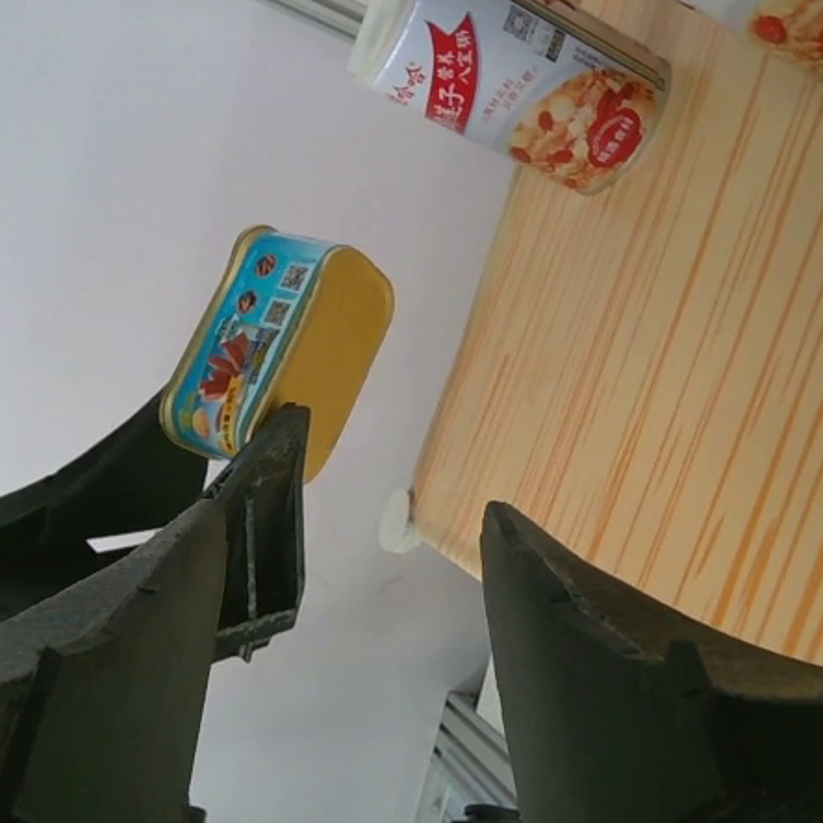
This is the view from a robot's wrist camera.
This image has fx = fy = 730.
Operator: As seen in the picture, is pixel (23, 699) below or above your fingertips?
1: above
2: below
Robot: 2
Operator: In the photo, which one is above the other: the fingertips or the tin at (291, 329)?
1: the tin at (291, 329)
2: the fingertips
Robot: 1
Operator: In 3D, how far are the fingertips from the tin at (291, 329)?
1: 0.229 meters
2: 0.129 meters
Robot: 2
